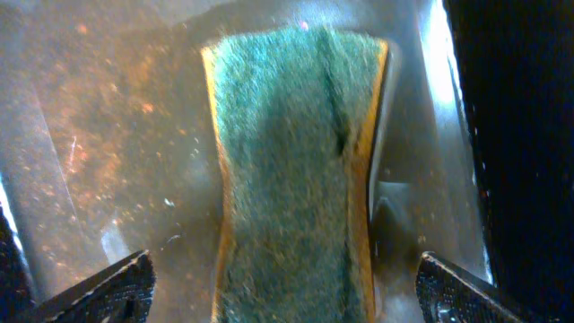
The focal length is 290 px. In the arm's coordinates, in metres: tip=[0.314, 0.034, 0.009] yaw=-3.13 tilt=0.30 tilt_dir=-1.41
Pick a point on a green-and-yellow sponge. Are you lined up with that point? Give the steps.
Green-and-yellow sponge: at (291, 153)
Spot straight below the gripper: (283, 267)
Gap right in the picture ~ 0.002 m
Gap up in the picture ~ 0.038 m
Picture right, in the arm's axes = (cos(yaw), sin(yaw)) = (cos(-3.13), sin(-3.13)) = (-1.000, -0.012)
Picture up, in the arm's axes = (-sin(yaw), cos(yaw)) = (0.012, -1.000)
Move = gap right * picture right + gap up * picture up = 0.002 * (-1.000, -0.012) + 0.038 * (0.012, -1.000) = (-0.002, -0.038) m
New position = tip + move = (0.314, 0.034) + (-0.002, -0.038) = (0.312, -0.004) m
Length of the move = sqrt((-0.002)**2 + (-0.038)**2) = 0.038 m
Lined up (within 0.02 m)? 0.038 >= 0.02, so no
